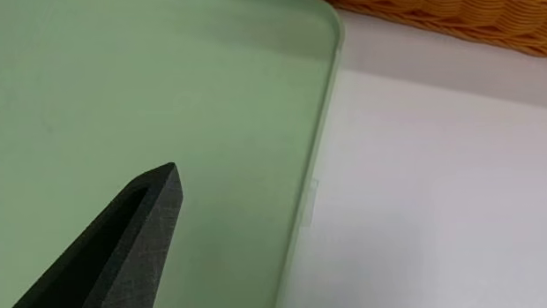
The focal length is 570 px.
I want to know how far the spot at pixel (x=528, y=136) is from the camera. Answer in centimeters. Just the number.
34.2
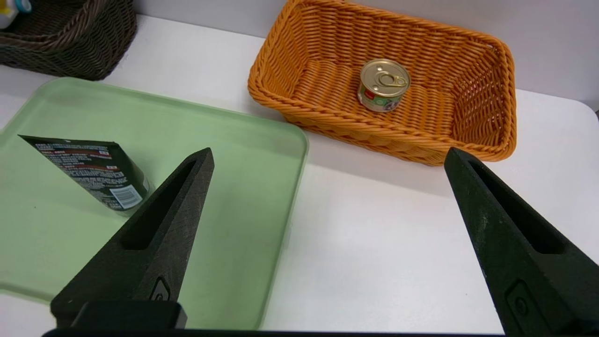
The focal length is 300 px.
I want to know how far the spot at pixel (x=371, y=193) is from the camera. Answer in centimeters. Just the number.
37.4
